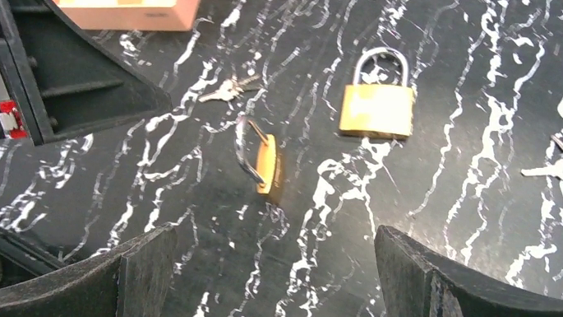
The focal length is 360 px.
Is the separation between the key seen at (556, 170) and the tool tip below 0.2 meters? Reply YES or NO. NO.
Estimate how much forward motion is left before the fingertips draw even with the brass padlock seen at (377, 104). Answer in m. 0.206 meters.
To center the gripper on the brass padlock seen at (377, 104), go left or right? Right.
